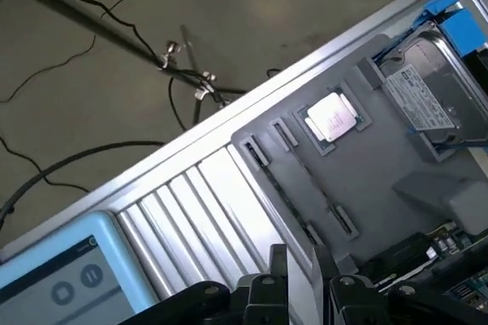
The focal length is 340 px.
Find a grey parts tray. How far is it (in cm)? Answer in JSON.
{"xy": [357, 169], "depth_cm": 36.0}
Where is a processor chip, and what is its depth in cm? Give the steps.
Location: (333, 116)
Endpoints: (312, 131), (350, 104)
Size in the image = √((350 - 312)² + (131 - 104)²) = 47 px
Real size ≈ 4.8 cm
Depth = focal length × real size / size in the image = 340 × 4.8 / 47 = 34.7 cm
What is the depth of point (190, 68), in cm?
122.9
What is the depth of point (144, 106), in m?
1.227
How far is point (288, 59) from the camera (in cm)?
121.9
